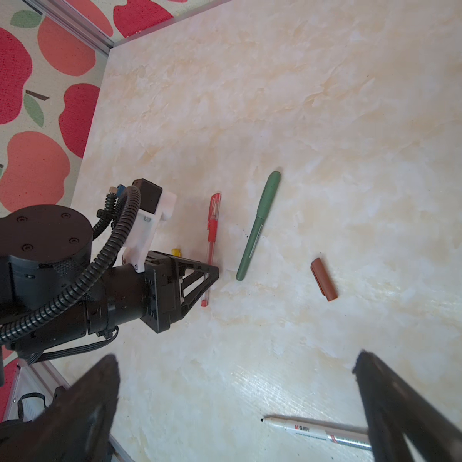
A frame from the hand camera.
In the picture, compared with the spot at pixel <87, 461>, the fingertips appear higher.
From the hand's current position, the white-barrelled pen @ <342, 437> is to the right.
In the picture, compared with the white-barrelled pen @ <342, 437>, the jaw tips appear higher.
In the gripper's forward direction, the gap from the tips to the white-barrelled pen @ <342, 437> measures 71 millimeters.
